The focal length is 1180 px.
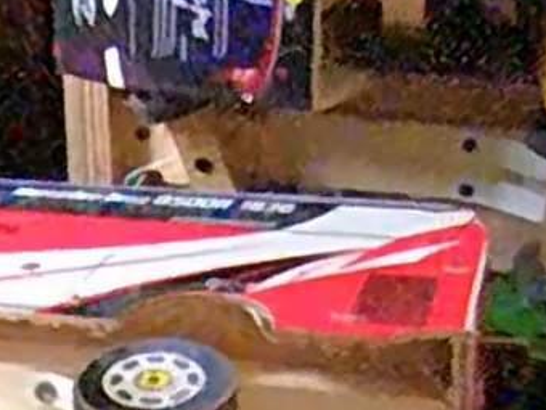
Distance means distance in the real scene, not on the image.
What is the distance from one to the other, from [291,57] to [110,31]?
0.274 feet

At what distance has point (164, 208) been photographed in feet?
1.70

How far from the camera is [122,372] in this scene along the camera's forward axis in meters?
0.39

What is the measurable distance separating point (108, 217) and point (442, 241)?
141 mm

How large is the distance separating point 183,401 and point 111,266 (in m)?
0.09

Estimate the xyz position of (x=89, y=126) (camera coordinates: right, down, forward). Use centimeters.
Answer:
(-9.8, -4.2, 64.8)

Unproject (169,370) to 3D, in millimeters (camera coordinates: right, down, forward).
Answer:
(-34, 54, 386)

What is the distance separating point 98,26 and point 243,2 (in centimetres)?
7.1

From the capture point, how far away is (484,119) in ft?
1.94

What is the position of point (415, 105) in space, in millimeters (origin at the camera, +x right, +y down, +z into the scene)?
(75, -52, 618)

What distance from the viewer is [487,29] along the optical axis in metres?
0.56

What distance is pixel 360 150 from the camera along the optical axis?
65.1cm

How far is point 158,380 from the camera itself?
0.39m

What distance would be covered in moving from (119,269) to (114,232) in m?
0.04

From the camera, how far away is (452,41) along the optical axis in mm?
576

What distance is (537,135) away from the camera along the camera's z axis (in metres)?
0.57

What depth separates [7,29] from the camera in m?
0.66
